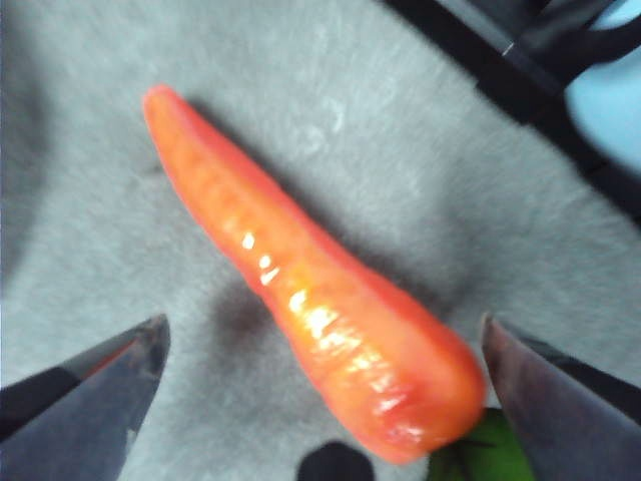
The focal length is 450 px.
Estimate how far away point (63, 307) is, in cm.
14.8
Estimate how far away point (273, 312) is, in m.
0.132
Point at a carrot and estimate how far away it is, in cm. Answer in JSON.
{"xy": [393, 373], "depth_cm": 11.8}
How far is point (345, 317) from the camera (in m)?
0.123
